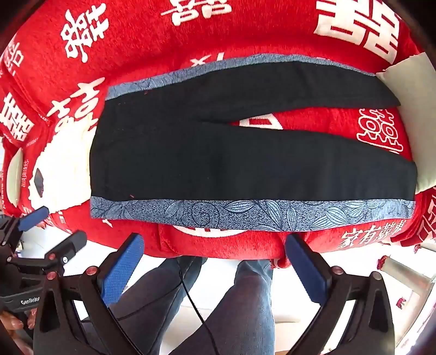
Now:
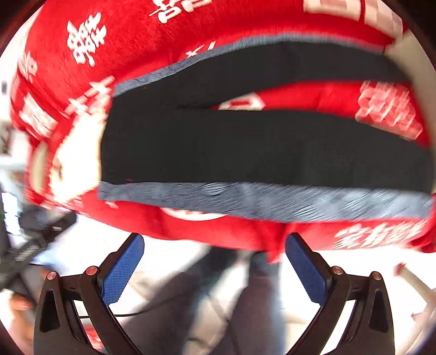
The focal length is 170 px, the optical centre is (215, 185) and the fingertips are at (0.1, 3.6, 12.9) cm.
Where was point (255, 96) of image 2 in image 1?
[274, 116]
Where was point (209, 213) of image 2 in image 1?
[233, 229]
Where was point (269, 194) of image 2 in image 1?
[293, 209]
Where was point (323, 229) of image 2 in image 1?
[330, 234]
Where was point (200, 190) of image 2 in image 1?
[224, 208]
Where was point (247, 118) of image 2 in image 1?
[268, 137]
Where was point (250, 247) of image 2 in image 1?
[270, 257]
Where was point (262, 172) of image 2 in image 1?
[282, 189]
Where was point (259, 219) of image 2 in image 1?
[284, 231]
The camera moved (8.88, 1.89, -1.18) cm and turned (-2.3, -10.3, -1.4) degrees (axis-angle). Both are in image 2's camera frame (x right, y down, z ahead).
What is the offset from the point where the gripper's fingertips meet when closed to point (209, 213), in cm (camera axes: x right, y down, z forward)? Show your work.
In image 1: (233, 229)
Lens distortion: small
With the camera's turn undone = (233, 229) rotated by (2.3, 10.3, 1.4) degrees = (263, 224)
Disparity in x = 263 - 209 = 54 px
Pixels from centre = 263 - 215 = 48 px
Depth = (focal length * move right - pixels from centre * move ahead) / disparity = (170 * 8.88 - 48 * (-1.18)) / 54 = (1509.6 - (-56.64)) / 54 = 1566.24 / 54 = 29.0 cm
Right of the camera = (x - centre x) * depth / focal length = (209 - 215) * 29.0 / 170 = -1.0 cm
Down from the camera = (y - centre y) * depth / focal length = (213 - 185) * 29.0 / 170 = 4.8 cm
From the fingertips = (right, down, depth) - fingertips = (-1.0, 4.8, 29.0) - (0.1, 3.6, 12.9) = (-1.1, 1.2, 16.1) cm
Is that point where the fingertips would close? no
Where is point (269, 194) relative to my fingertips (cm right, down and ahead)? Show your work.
In image 1: (293, 209)
Lens distortion: too large to triangulate
Depth ≈ 24.0 cm
Right of the camera ≈ 8.1 cm
Down from the camera ≈ 1.3 cm
From the fingertips = (right, down, depth) - fingertips = (8.1, 1.3, 24.0) - (0.1, 3.6, 12.9) = (8.0, -2.3, 11.1) cm
Is that point where the fingertips would close? no
